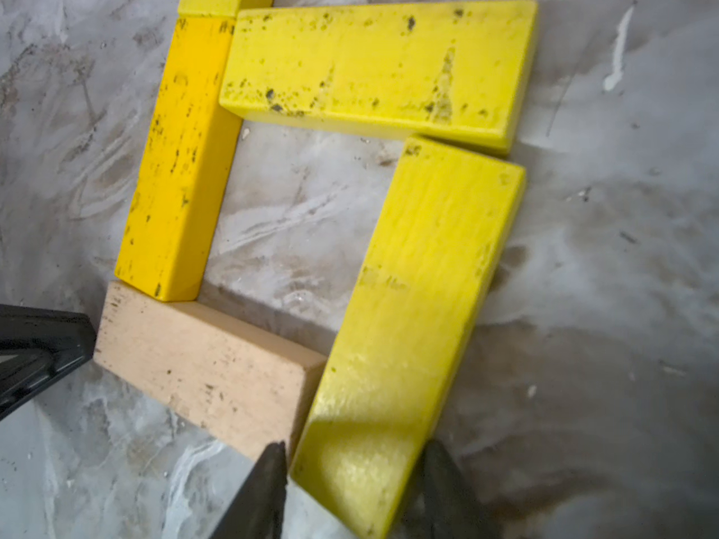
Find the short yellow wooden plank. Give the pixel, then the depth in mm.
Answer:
[406,311], 92 mm

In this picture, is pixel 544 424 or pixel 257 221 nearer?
pixel 544 424

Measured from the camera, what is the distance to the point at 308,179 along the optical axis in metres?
0.120

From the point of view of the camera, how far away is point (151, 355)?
12.6 cm

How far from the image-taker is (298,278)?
0.120m

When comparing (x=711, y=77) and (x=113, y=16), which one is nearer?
(x=711, y=77)

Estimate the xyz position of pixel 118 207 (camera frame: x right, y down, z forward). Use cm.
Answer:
(-10.4, -2.5, 16.0)

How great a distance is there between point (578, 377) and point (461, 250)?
0.038 m

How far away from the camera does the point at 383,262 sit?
0.310ft

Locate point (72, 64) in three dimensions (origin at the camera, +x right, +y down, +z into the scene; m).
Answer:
(-0.143, -0.095, 0.180)

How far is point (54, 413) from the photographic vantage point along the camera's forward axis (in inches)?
6.77

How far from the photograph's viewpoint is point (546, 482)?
90 mm

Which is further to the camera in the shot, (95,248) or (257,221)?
(95,248)

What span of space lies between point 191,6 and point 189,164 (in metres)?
0.052

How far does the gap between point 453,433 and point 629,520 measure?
38 millimetres

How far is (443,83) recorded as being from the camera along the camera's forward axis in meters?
0.088

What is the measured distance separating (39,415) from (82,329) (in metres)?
0.064

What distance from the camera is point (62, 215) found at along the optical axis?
7.00 inches
